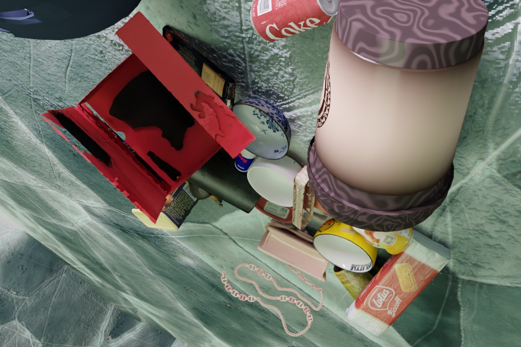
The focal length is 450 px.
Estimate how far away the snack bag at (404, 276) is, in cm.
79.9
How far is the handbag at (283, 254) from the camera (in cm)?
92.2
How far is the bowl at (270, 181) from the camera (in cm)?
78.0
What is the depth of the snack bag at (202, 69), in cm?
65.8
